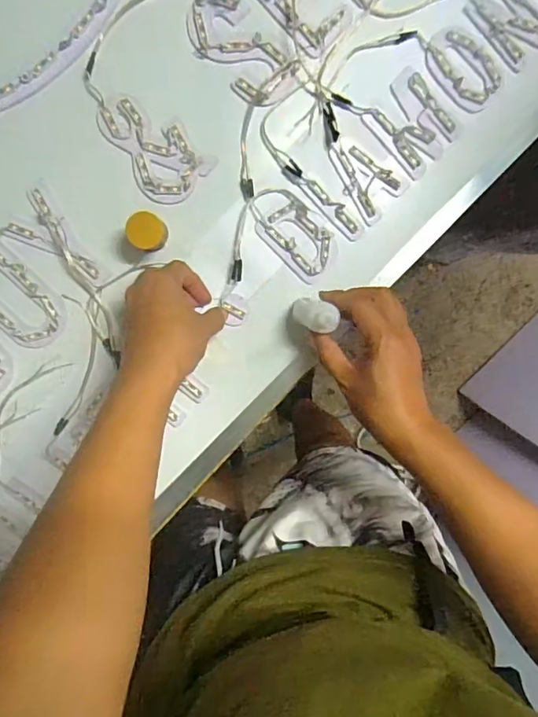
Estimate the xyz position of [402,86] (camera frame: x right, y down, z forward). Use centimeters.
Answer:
(13.0, -26.5, 48.6)

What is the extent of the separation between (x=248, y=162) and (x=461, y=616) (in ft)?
1.53

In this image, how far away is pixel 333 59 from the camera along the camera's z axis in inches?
18.73

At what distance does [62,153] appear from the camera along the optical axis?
46.9 cm

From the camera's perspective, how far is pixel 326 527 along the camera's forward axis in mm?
538

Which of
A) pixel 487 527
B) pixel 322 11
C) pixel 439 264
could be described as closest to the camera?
pixel 487 527

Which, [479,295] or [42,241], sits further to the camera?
[479,295]

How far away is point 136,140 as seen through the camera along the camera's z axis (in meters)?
0.47

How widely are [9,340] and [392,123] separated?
0.43 m

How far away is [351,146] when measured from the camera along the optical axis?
1.600 feet

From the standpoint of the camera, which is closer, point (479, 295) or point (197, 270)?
point (197, 270)

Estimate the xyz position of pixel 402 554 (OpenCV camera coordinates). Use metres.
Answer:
(0.130, 0.192, 0.488)

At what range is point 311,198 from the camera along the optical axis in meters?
0.49

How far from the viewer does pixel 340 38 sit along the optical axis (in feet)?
1.55

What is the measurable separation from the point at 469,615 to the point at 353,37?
0.55 metres

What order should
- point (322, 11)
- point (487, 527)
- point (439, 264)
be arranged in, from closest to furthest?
point (487, 527) → point (322, 11) → point (439, 264)

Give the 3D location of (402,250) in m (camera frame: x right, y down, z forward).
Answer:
(0.138, -0.112, 0.517)

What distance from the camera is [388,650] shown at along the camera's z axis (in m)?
0.33

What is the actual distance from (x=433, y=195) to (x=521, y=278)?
0.94 m

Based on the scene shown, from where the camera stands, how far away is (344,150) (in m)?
0.49

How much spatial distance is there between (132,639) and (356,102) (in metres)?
0.48

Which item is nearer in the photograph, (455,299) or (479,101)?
(479,101)

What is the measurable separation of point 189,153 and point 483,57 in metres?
0.30
